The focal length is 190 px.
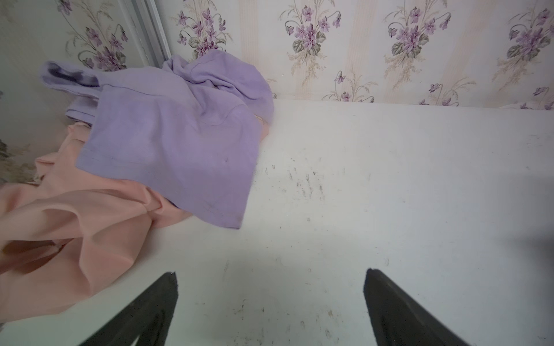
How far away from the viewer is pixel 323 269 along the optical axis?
0.674ft

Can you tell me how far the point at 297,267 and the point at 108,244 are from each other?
0.586 ft

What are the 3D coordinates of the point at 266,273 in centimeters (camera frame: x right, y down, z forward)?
(-0.7, 10.0, 20.3)

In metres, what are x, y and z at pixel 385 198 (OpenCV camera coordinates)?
(0.154, 0.036, 0.266)

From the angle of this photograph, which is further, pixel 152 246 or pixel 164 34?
pixel 164 34

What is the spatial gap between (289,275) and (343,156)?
20.1 centimetres

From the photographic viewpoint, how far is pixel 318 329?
0.17m

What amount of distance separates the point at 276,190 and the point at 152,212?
5.92 inches

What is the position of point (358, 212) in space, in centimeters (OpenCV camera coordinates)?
(11.0, 5.1, 25.1)

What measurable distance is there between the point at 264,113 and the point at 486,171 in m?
0.37

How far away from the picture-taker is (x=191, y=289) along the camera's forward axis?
0.633 feet

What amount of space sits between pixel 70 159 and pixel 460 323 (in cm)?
40.9

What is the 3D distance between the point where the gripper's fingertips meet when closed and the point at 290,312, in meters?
0.11

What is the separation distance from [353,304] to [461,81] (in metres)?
0.53

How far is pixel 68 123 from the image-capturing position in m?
0.27

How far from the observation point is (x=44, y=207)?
147 millimetres

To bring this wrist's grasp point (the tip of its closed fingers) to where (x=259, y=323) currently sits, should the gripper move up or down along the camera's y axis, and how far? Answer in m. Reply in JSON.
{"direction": "down", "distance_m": 0.078}

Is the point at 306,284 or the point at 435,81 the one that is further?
the point at 435,81

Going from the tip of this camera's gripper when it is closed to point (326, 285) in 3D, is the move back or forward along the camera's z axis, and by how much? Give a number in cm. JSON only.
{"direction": "forward", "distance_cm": 10.1}

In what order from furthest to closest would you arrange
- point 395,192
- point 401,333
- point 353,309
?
point 395,192
point 353,309
point 401,333

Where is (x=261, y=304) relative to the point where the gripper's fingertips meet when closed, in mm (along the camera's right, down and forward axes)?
(-10, 68, 90)

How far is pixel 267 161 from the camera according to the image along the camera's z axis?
0.32 meters

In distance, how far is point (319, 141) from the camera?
353 millimetres

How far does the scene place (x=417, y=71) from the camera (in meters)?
0.44

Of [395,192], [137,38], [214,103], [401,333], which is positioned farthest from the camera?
[137,38]

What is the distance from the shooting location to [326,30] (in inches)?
16.09
